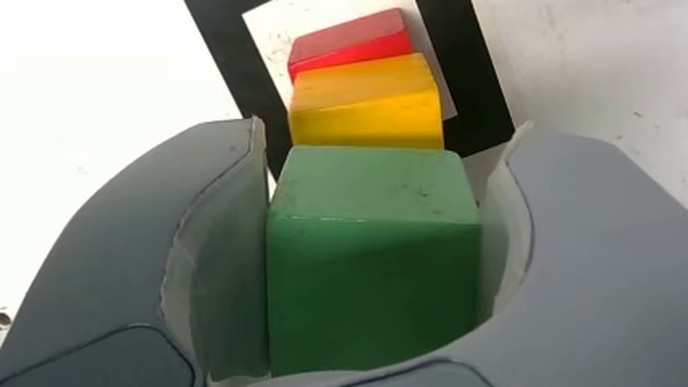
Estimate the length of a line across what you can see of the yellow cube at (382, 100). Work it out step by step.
Physical size ≈ 4.0 cm
Endpoints: (292, 100), (438, 100)
Apparent size = 438 - 292 = 146 px
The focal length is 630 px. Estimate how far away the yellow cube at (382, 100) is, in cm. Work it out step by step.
Depth = focal length * physical size / apparent size = 630 * 4.0 / 146 = 17.3 cm
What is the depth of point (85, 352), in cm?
7.2
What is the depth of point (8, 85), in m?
0.264
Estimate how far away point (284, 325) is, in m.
0.117
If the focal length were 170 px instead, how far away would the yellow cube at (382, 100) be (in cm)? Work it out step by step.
Depth = focal length * physical size / apparent size = 170 * 4.0 / 146 = 4.7 cm
